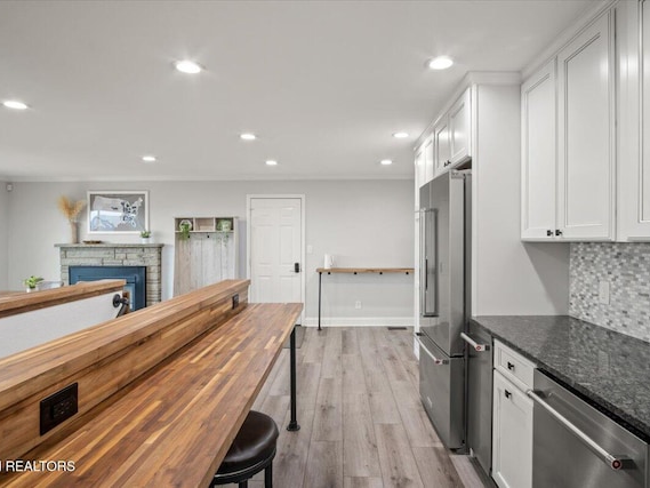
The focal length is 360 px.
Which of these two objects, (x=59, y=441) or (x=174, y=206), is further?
(x=174, y=206)

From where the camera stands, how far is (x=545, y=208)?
1.88m

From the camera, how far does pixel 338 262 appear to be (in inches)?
222

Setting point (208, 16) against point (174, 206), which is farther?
point (174, 206)

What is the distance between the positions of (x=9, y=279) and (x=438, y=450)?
6819 millimetres

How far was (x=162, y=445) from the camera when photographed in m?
0.87

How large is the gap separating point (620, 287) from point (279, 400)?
2.55 meters

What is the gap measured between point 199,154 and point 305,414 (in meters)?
3.13

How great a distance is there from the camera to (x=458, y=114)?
2.40 metres

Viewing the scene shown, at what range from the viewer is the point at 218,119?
303 cm

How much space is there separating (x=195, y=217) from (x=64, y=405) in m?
4.86

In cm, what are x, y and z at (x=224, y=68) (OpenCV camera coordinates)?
(-59, -104, 213)

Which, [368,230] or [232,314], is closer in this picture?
[232,314]

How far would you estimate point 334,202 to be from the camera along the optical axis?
5627 millimetres

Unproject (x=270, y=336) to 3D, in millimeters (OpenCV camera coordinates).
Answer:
(-283, 481, 1866)

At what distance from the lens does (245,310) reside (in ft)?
8.58

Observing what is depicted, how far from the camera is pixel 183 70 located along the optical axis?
7.05 feet

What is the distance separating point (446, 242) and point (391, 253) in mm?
3400

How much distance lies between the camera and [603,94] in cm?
147

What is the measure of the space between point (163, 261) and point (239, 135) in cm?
308

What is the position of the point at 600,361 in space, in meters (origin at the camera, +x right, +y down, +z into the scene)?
(1.08, 0.46, 1.36)

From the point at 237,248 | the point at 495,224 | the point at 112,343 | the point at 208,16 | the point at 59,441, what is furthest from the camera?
the point at 237,248

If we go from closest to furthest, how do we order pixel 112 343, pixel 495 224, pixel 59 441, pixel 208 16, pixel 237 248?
pixel 59 441 < pixel 112 343 < pixel 208 16 < pixel 495 224 < pixel 237 248
